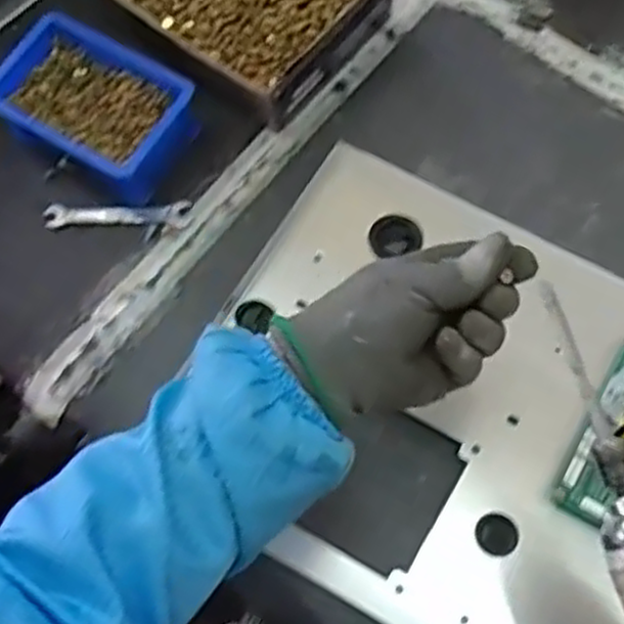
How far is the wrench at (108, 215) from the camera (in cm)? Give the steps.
Opposite edges: (42, 217), (186, 213)
True span across the view ≈ 11.8 cm
Span in the image = √((186 - 42)² + (217 - 213)²) = 144 px
Focal length ≈ 770 px
Distance = focal length · true span / span in the image = 770 · 11.8 / 144 = 63.1 cm
